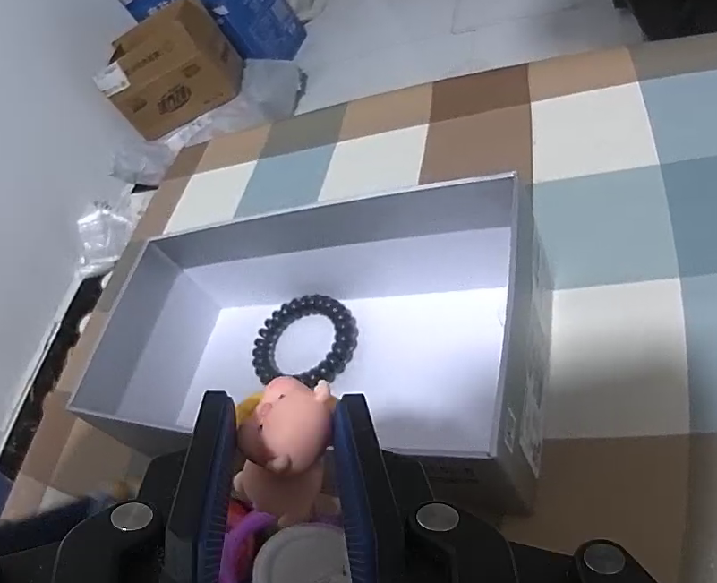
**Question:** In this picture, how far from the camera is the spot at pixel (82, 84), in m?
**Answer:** ~1.116 m

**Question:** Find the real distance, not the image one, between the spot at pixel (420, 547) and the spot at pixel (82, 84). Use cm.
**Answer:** ~133.4 cm

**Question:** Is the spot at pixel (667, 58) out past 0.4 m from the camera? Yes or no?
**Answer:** No

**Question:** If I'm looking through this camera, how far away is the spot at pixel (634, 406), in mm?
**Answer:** ~176 mm

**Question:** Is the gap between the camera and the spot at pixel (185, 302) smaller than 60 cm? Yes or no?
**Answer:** Yes

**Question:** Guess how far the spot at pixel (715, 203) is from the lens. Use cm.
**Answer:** ~20.0 cm

